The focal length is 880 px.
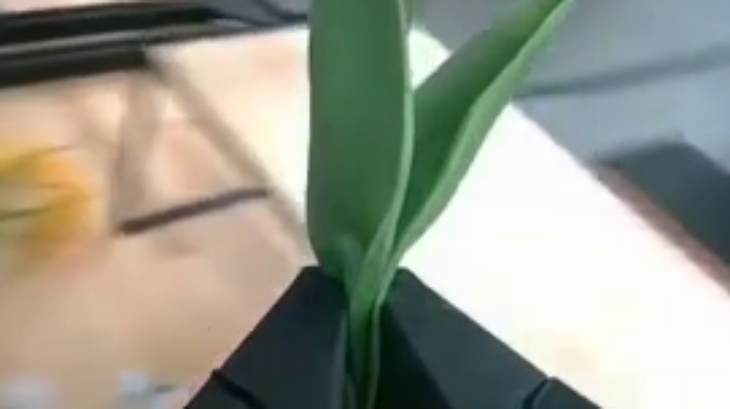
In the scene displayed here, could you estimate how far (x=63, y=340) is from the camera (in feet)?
1.628

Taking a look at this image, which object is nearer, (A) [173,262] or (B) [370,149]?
(B) [370,149]

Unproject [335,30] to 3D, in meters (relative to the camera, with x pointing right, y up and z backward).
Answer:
(-0.004, 0.021, -0.105)

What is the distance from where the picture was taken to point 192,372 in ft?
1.676

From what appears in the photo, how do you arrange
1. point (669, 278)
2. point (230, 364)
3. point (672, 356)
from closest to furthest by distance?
point (230, 364) < point (672, 356) < point (669, 278)

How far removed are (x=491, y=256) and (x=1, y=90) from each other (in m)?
0.402

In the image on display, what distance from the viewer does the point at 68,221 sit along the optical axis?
547 millimetres

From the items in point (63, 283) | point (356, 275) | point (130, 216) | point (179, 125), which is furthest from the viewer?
point (179, 125)

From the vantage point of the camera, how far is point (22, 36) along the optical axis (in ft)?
2.178

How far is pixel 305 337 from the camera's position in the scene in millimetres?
85

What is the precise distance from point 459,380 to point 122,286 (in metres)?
0.491

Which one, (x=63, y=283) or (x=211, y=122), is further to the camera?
(x=63, y=283)

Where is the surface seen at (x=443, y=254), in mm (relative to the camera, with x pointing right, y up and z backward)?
(37, -24, -433)

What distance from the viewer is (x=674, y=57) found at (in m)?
3.099

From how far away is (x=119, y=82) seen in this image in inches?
27.20

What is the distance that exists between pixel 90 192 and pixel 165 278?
0.086 metres

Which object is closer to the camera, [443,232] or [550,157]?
[443,232]

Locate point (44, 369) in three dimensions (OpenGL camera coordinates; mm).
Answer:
(-178, -92, -479)

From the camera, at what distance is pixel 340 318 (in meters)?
0.091

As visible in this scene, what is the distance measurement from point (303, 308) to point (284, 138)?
37.1 centimetres

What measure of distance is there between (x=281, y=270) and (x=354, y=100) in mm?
498

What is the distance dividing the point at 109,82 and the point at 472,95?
24.33 inches

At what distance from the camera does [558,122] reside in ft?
8.311
